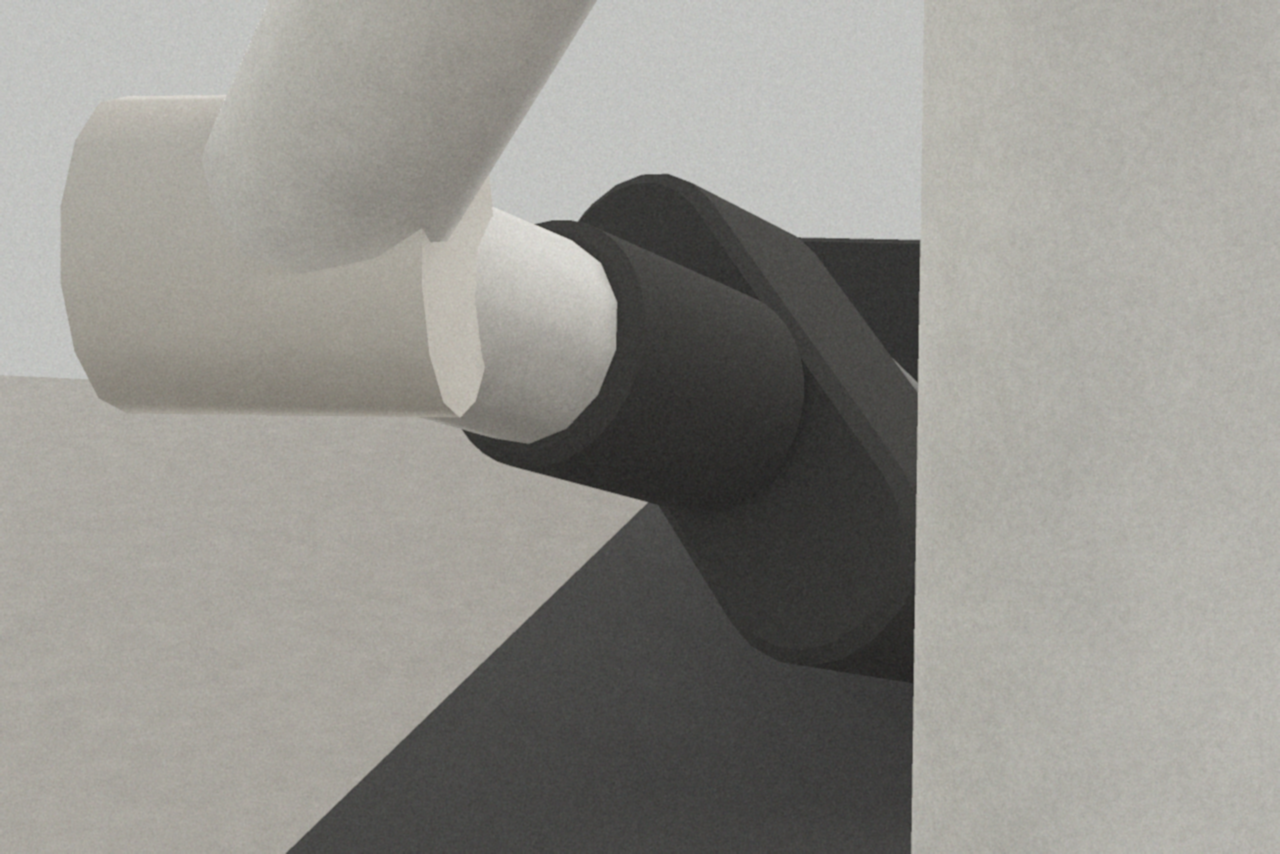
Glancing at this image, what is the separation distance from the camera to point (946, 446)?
18.8 cm

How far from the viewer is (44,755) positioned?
2.917 metres

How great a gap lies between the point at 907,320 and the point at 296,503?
3.112m

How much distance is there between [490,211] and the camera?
0.366 metres

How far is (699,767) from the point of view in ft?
2.457

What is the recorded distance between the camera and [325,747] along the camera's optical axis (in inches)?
115.23

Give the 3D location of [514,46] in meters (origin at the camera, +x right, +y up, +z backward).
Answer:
(-0.018, 0.056, -0.280)

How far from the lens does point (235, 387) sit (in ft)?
1.091

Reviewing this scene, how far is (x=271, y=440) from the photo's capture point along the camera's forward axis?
485.8 cm

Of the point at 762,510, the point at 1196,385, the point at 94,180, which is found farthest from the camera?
the point at 762,510

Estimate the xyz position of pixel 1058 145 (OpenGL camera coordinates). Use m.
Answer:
(0.038, 0.025, -0.173)

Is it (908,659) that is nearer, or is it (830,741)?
(908,659)

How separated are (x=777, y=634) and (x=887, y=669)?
0.103 feet

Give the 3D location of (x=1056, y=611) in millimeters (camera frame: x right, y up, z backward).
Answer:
(39, -17, -180)

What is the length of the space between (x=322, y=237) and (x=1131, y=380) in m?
0.169

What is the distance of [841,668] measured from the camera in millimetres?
441

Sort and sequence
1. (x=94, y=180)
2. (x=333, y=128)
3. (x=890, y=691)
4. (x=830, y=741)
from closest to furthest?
(x=333, y=128)
(x=94, y=180)
(x=830, y=741)
(x=890, y=691)

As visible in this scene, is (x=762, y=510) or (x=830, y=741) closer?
(x=762, y=510)

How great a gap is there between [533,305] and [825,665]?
4.71 inches

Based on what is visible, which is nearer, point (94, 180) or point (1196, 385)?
point (1196, 385)

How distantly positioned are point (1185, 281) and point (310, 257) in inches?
6.93

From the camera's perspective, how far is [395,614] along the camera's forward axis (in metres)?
3.526

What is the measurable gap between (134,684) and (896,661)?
2926 millimetres
